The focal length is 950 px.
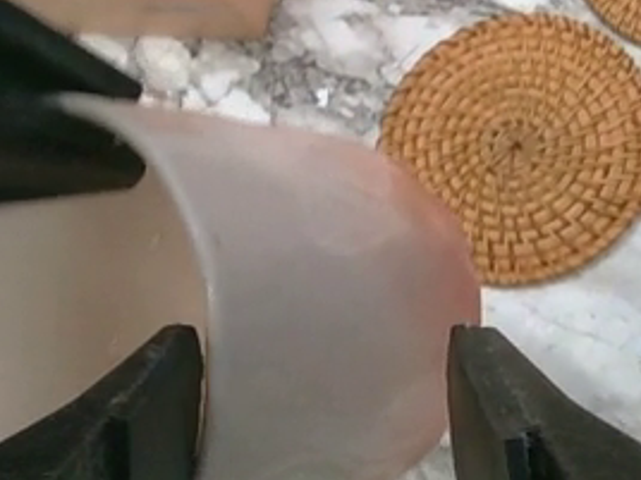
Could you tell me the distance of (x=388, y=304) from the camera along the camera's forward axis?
0.176m

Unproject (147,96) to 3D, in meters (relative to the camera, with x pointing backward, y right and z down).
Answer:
(-0.423, -0.077, -0.064)

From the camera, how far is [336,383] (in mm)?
164

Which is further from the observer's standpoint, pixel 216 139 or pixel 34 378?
pixel 34 378

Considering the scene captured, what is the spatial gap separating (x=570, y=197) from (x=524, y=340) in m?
0.054

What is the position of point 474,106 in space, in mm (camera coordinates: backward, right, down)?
(-360, 60, -52)

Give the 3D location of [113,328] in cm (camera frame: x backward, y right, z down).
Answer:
(-21.4, -4.6, 2.0)

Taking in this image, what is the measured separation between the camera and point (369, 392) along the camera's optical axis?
17.2cm

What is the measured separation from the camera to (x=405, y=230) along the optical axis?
0.616ft

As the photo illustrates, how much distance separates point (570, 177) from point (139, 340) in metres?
0.184

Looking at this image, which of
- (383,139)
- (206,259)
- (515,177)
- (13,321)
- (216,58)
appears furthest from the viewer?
(216,58)

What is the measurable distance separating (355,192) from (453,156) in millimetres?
182

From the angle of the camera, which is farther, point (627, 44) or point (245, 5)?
point (245, 5)

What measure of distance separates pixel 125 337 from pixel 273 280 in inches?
2.94

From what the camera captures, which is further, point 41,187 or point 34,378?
point 34,378

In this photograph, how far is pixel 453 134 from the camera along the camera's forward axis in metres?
0.360

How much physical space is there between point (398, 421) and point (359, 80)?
0.745 ft

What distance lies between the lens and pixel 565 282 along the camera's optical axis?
334mm

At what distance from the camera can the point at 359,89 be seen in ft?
1.263

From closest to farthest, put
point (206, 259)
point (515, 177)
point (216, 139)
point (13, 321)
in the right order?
point (206, 259)
point (216, 139)
point (13, 321)
point (515, 177)

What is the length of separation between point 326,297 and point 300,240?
11 mm

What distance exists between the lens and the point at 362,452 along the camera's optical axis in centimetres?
17.7

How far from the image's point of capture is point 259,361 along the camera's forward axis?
14.9 centimetres
